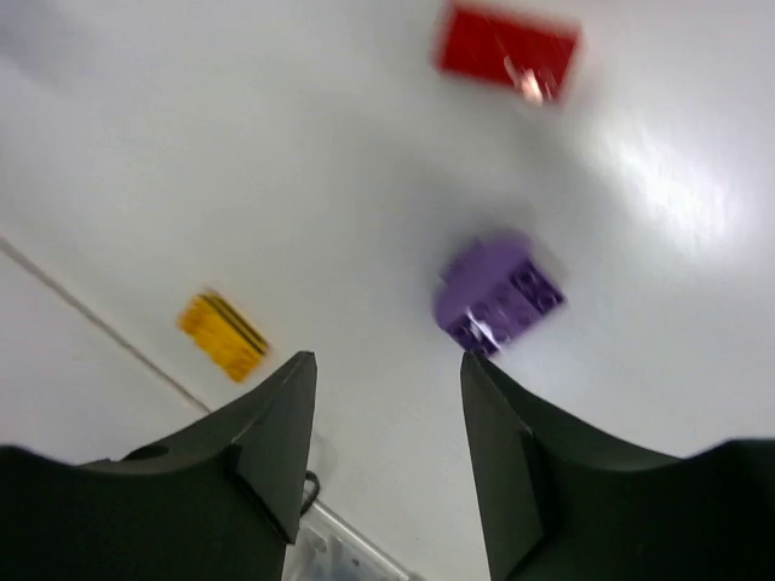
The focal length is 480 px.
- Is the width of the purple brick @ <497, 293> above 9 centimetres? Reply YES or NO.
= NO.
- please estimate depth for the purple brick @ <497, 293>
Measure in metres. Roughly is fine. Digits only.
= 0.24
